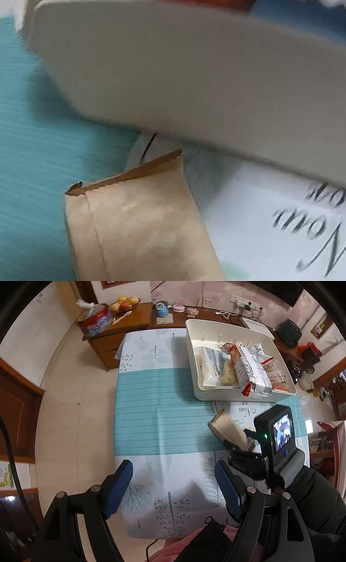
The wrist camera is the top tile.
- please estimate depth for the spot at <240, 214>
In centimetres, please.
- Approximately 13.4 cm.
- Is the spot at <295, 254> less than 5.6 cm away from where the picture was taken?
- No.
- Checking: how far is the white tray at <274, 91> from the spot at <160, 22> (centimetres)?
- Approximately 4.1 cm.
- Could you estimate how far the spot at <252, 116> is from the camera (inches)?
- Approximately 4.5 in.
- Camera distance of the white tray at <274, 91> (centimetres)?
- Approximately 9.8 cm.
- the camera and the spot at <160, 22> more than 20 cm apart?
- No.
